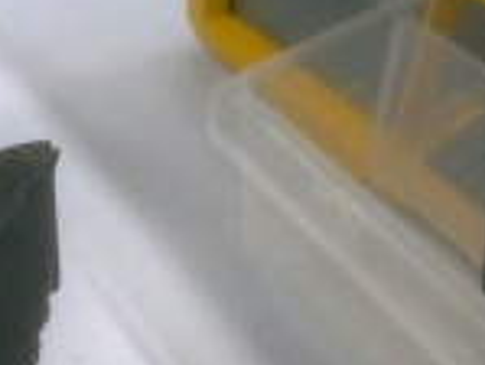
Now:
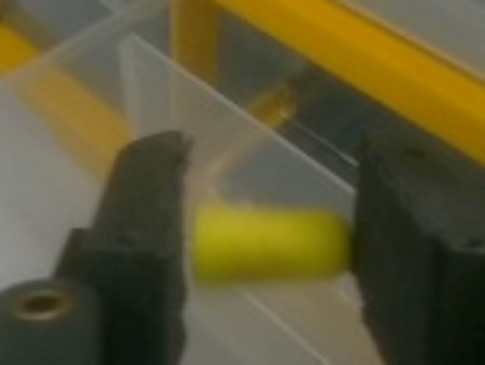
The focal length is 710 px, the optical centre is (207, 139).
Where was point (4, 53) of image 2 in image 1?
[238, 40]
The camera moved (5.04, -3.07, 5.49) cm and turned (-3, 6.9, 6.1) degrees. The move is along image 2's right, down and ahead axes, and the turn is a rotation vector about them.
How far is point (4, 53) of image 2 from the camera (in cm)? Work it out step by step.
Same point in image 1: (238, 40)
Lens distortion: small
With the camera's turn undone = (238, 40) rotated by (3, -6.9, -6.1) degrees = (140, 3)
Disparity in x = 140 - 4 = 136 px
Pixels from centre = 140 - 207 = -67 px
Depth = (focal length · move right - pixels from centre · move ahead) / disparity = (710 · 5.04 - (-67) · 5.49) / 136 = (3578.4 - (-367.83)) / 136 = 3946.23 / 136 = 29.0 cm
